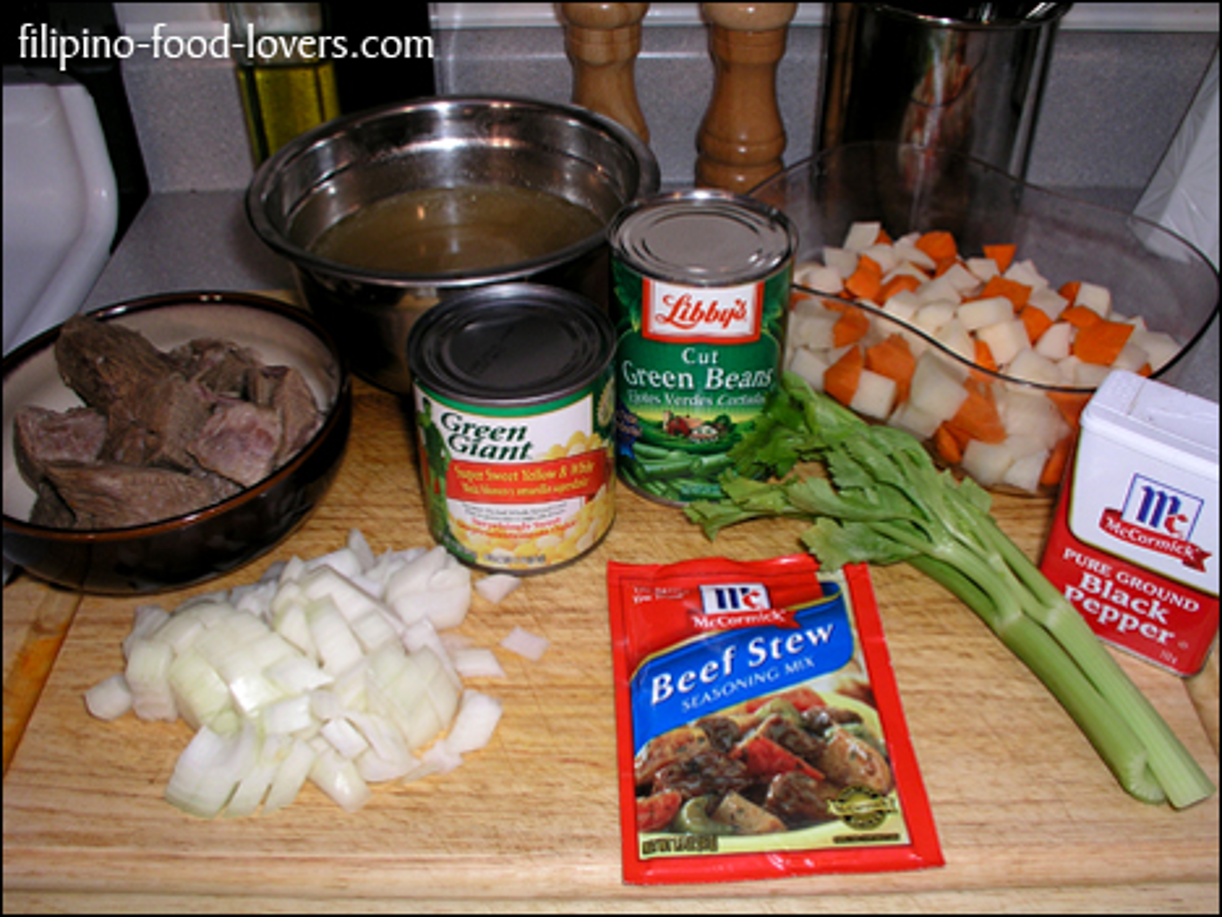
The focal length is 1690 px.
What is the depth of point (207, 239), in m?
0.92
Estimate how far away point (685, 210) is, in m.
0.68
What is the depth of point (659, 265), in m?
0.64
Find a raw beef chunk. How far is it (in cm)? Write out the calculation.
Position in the image: (56, 440)
Opposite edges: (14, 450), (105, 424)
Size in the image = √((105 − 14)² + (450 − 424)²) = 95 px
Physical size ≈ 3.7 cm
Depth = focal length × physical size ÷ size in the image = 1690 × 3.7 ÷ 95 = 65.8 cm
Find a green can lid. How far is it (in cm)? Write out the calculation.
Position in the image: (510, 346)
Opposite edges: (408, 353), (614, 338)
Size in the image = √((614 − 408)² + (353 − 338)²) = 207 px
Physical size ≈ 7.9 cm
Depth = focal length × physical size ÷ size in the image = 1690 × 7.9 ÷ 207 = 64.5 cm
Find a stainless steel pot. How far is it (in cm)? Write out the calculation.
Position in the image: (439, 160)
Opposite edges: (267, 244), (648, 150)
Size in the image = √((648 − 267)² + (244 − 150)²) = 392 px
Physical size ≈ 17.9 cm
Depth = focal length × physical size ÷ size in the image = 1690 × 17.9 ÷ 392 = 77.2 cm
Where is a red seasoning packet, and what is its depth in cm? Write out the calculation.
Position in the image: (761, 724)
Opposite edges: (659, 565), (849, 871)
Size in the image = √((849 − 659)² + (871 − 565)²) = 360 px
Physical size ≈ 13.1 cm
Depth = focal length × physical size ÷ size in the image = 1690 × 13.1 ÷ 360 = 61.5 cm
